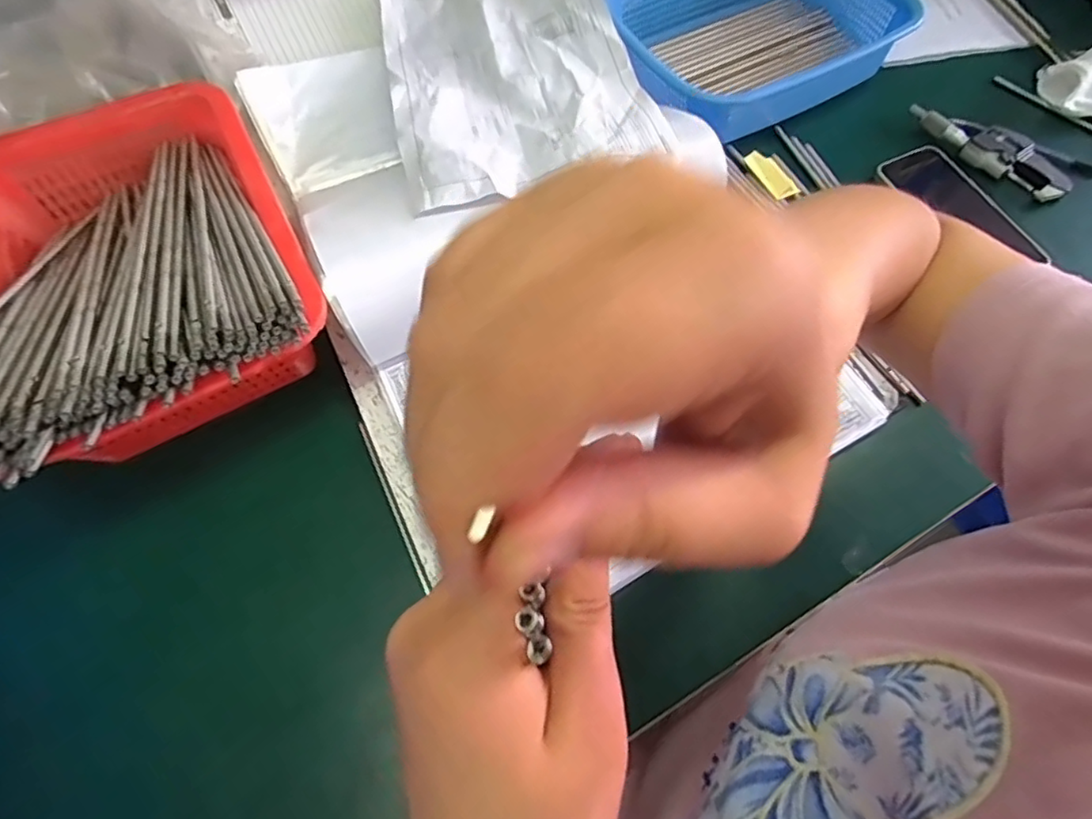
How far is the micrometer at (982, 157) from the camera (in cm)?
58.6
